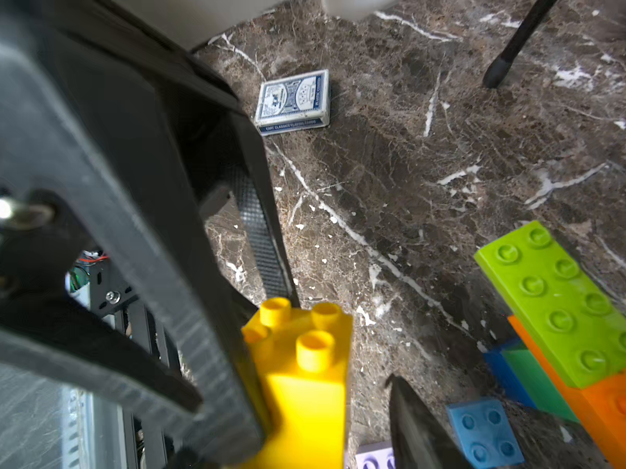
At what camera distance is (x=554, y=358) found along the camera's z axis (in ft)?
0.36

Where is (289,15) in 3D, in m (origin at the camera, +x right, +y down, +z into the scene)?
(-0.036, -0.322, 0.423)

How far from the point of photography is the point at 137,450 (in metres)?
0.24

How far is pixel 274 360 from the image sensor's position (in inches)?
2.56

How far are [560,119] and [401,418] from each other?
30.3cm

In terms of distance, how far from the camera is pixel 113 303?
296 millimetres

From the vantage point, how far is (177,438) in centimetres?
6.0

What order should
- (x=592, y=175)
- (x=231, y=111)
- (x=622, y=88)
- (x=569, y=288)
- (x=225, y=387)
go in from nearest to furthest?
(x=225, y=387)
(x=231, y=111)
(x=569, y=288)
(x=592, y=175)
(x=622, y=88)

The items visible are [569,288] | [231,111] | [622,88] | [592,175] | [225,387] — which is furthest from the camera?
[622,88]

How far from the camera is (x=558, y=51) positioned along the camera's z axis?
0.27 metres

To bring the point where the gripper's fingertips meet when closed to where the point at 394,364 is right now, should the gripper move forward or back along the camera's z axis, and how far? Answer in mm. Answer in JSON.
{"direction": "forward", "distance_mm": 115}

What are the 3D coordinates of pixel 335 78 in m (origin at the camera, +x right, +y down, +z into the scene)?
(0.029, -0.187, 0.344)

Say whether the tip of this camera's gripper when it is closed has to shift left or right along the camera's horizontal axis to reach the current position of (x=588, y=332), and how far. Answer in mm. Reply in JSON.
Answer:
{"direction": "right", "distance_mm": 116}

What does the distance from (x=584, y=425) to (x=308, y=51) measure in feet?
1.42

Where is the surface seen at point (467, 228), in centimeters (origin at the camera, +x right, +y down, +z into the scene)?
(13.7, -0.4, 23.2)

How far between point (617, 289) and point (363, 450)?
0.21 m

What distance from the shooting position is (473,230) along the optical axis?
0.23m

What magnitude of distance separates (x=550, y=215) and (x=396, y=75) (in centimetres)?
21.4

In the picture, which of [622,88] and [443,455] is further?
[622,88]

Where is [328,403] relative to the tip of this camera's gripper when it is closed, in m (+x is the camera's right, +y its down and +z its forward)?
(0.003, -0.016, -0.033)

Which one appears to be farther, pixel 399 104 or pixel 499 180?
pixel 399 104

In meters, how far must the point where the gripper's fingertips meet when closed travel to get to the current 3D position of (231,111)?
0.10

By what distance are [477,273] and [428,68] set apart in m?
0.23

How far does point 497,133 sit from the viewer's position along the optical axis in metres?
0.26

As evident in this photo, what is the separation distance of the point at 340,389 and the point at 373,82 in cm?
34.2

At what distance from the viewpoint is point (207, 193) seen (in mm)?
101

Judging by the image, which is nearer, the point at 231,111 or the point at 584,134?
the point at 231,111
